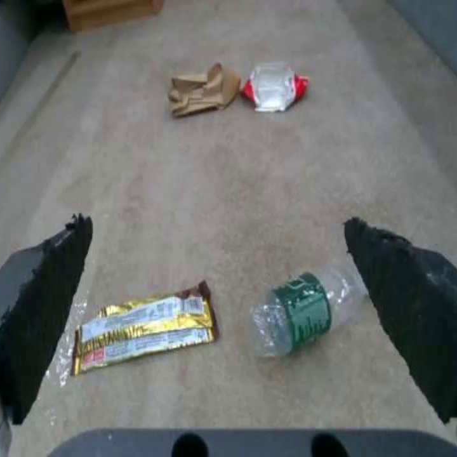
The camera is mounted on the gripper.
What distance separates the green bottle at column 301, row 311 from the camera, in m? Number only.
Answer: 0.346
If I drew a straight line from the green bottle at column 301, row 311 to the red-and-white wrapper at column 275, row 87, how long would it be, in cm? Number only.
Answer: 47.6
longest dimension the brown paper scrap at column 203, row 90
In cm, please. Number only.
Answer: 18.2
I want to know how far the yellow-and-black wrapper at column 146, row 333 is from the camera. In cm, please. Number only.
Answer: 42.3
